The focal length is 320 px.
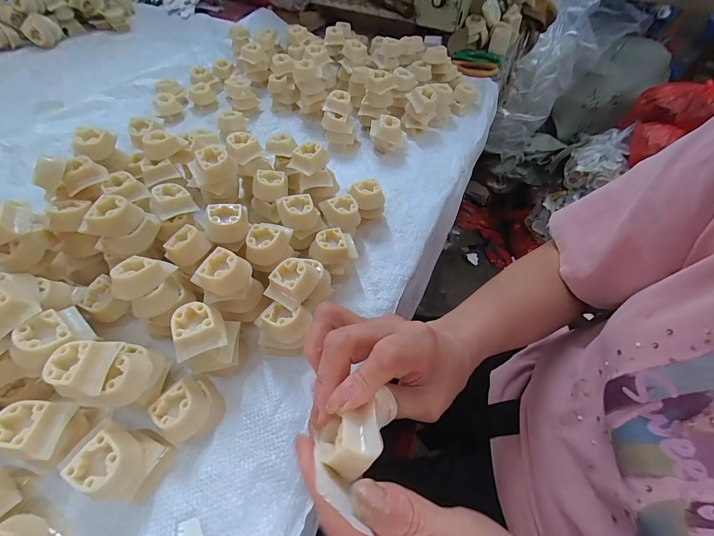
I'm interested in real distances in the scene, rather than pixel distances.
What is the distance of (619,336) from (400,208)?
0.871ft

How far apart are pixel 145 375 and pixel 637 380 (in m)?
0.342

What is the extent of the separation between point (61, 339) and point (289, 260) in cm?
17.9

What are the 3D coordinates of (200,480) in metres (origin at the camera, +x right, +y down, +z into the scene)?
(-0.119, 0.161, 0.242)

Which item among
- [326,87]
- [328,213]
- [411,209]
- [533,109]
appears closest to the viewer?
[328,213]

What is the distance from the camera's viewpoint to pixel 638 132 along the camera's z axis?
1.065 metres

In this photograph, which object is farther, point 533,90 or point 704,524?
point 533,90

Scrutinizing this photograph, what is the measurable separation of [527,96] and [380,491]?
1.333m

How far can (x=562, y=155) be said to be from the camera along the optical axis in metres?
1.220

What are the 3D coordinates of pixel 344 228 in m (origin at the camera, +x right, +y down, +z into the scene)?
(-0.014, -0.045, 0.359)

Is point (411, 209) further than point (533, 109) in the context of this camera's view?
No

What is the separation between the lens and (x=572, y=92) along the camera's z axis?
3.979 feet

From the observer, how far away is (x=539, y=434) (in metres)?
0.275

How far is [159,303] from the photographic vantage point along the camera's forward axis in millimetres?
268

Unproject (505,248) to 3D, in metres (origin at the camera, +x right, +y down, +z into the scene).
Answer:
(0.610, -0.080, 1.311)

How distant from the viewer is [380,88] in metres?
0.469

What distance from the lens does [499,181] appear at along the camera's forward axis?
133.1 cm

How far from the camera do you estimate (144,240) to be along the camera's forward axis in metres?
0.299

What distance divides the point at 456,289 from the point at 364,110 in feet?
2.769

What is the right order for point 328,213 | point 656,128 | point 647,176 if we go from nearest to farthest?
point 647,176
point 328,213
point 656,128

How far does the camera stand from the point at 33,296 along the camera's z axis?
25.7 cm

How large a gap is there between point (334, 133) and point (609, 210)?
1.148 feet

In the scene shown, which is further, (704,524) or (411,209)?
(411,209)
